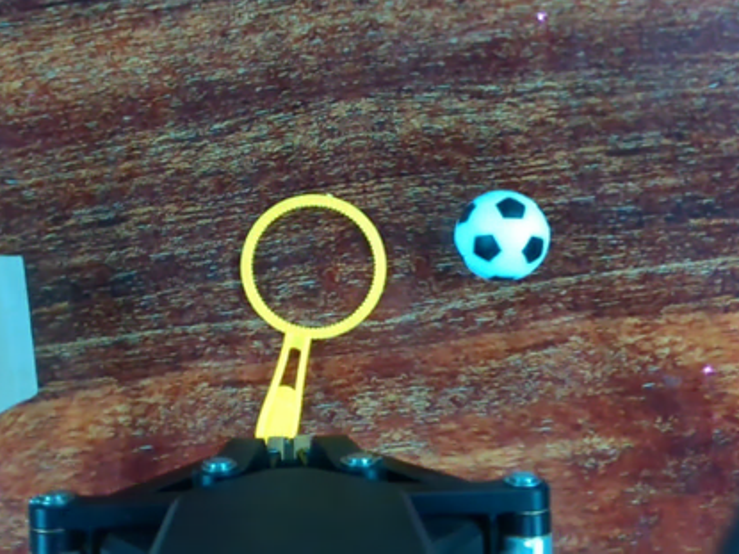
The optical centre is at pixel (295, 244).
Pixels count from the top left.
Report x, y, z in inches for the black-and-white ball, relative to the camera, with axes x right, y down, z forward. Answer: [3.0, -0.3, 11.4]
